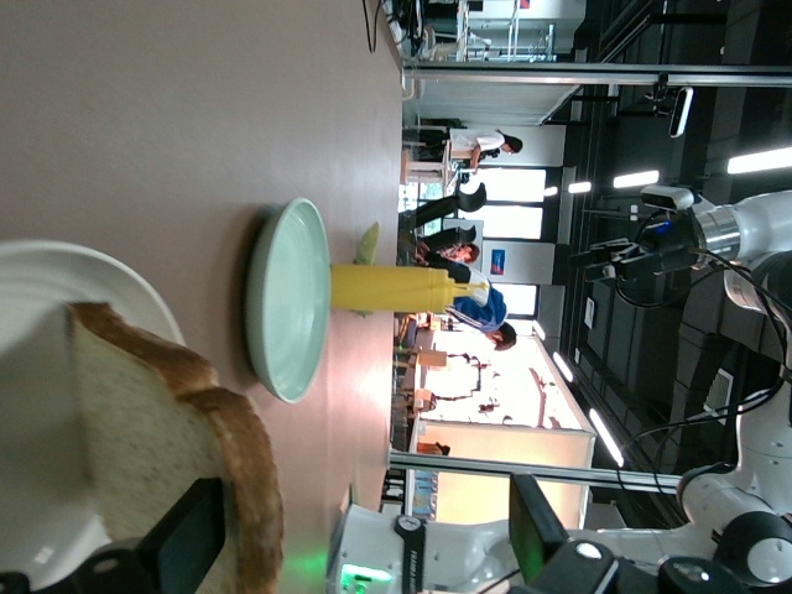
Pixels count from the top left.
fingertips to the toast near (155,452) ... 8.0 centimeters
